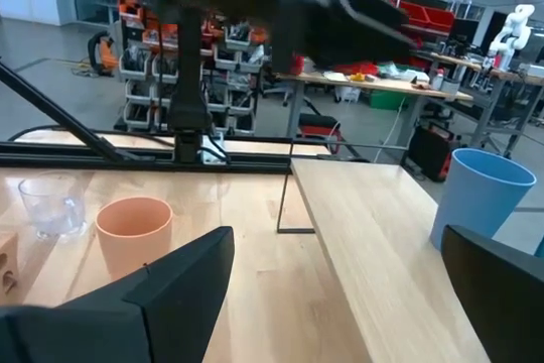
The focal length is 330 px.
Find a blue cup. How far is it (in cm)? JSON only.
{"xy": [489, 183], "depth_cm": 30.5}
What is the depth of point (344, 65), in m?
0.238
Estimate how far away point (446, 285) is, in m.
0.321
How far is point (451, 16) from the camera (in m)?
4.550
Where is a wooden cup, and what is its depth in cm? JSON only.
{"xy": [135, 218], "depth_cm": 38.8}
